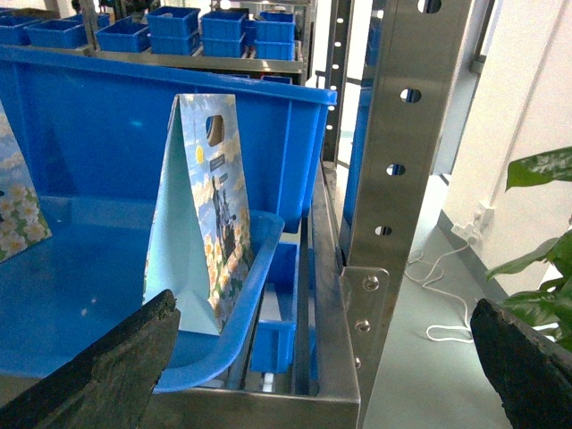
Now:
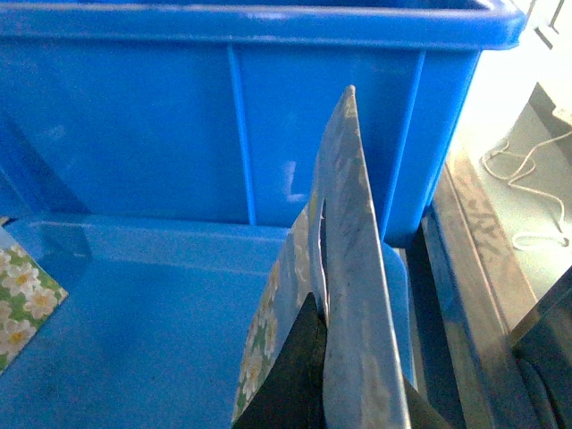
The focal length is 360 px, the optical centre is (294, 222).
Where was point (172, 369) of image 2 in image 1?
[125, 270]
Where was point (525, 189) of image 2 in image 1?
[436, 290]
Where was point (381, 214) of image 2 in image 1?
[275, 199]
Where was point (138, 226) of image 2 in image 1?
[113, 200]
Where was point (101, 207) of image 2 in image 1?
[89, 187]
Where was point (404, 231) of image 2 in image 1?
[291, 216]
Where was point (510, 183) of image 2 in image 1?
[424, 285]
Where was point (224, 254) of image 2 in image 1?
hidden
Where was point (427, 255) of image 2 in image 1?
[306, 236]
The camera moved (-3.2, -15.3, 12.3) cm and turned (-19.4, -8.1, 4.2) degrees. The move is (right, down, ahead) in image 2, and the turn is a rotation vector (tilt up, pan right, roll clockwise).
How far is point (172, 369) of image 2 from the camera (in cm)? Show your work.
In image 1: (125, 270)
Lens distortion: small
Corrected for the turn = (125, 270) rotated by (19.4, 8.1, -4.2) degrees = (182, 157)
Disparity in y = 157 − 369 = -212 px
Pixels from centre = 157 − 222 = -65 px
Depth = (focal length × move down − pixels from centre × move ahead) ÷ disparity = (360 × (-15.3) − (-65) × 12.3) ÷ (-212) = (-5508 − (-799.5)) ÷ (-212) = -4708.5 ÷ (-212) = 22.2 cm
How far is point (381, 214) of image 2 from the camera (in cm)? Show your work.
In image 1: (275, 199)
Lens distortion: small
Corrected for the turn = (275, 199) rotated by (19.4, 8.1, -4.2) degrees = (320, 68)
Disparity in y = 68 − 214 = -146 px
Pixels from centre = 68 − 222 = -154 px
Depth = (focal length × move down − pixels from centre × move ahead) ÷ disparity = (360 × (-15.3) − (-154) × 12.3) ÷ (-146) = (-5508 − (-1894.2)) ÷ (-146) = -3613.8 ÷ (-146) = 24.8 cm
